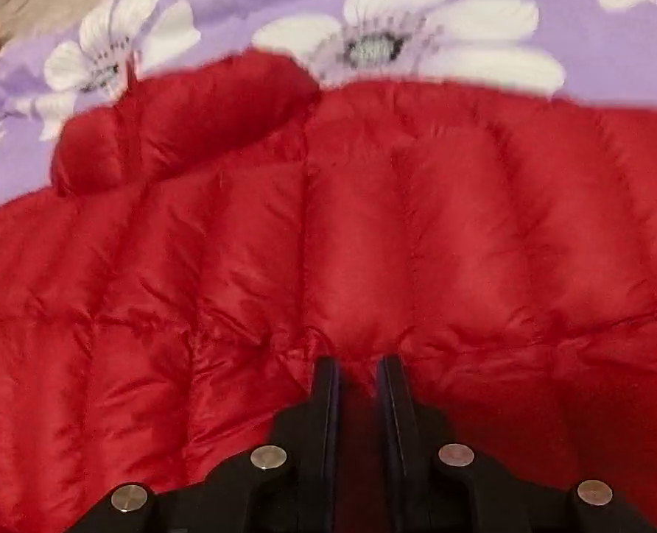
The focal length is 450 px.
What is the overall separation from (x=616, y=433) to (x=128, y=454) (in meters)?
0.12

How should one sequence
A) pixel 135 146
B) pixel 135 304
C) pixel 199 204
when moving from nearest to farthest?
pixel 135 304 < pixel 199 204 < pixel 135 146

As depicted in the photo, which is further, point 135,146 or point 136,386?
point 135,146

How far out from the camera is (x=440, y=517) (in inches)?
2.58

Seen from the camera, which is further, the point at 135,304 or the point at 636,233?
the point at 135,304

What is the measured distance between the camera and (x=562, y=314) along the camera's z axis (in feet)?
0.34

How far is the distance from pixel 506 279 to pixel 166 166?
151mm

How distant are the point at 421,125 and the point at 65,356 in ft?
0.52

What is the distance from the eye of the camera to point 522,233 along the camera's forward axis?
118mm

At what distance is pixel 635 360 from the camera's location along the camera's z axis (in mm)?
92

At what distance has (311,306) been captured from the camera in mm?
126

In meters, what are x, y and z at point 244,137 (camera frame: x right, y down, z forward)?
(-0.038, -0.058, 0.195)

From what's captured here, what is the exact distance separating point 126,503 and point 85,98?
1.232 ft

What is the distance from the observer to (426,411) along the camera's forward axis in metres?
0.09

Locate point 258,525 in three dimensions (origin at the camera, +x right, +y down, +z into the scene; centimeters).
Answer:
(-1.2, 4.3, 6.5)

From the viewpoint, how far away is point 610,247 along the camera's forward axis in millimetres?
106

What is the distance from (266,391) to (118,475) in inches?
1.92

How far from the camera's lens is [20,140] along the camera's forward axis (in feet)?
1.25

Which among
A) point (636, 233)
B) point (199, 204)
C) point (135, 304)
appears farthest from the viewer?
point (199, 204)

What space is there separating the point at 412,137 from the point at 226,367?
107 millimetres

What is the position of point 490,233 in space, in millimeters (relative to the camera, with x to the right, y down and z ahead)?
(45, -9, 120)

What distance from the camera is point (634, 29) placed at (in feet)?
0.73

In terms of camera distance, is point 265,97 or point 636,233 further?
point 265,97
